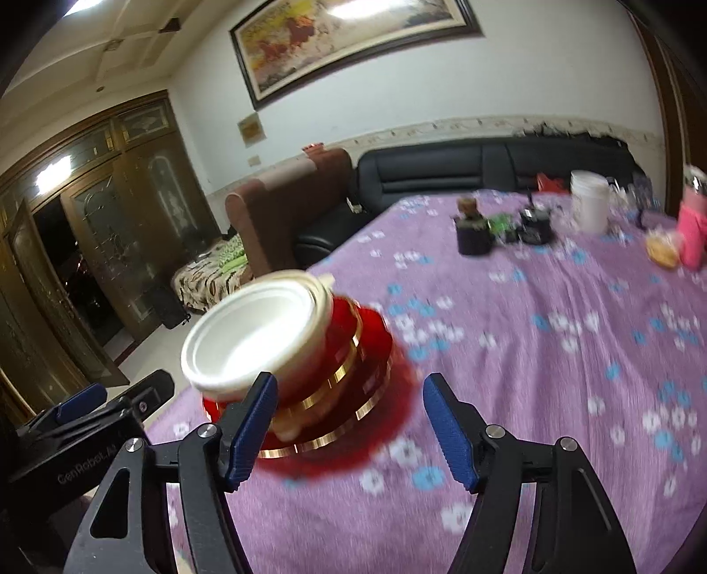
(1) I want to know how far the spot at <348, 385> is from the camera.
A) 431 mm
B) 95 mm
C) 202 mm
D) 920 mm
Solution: C) 202 mm
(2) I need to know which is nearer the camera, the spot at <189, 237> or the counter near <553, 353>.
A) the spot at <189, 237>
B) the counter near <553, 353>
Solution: B) the counter near <553, 353>
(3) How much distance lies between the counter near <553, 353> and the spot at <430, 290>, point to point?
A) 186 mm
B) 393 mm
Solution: A) 186 mm
